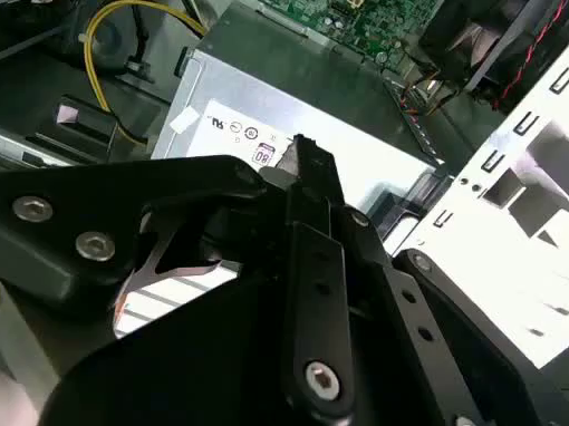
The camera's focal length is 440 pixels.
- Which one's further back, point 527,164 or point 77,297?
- point 527,164
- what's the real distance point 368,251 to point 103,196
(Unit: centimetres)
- 6.6 cm
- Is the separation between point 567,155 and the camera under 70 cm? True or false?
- true
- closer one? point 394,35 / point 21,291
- point 21,291
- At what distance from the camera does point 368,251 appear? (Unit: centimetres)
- 11.5 cm
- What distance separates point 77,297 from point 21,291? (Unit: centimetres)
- 1.1 cm
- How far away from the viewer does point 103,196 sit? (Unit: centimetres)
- 8.7 cm
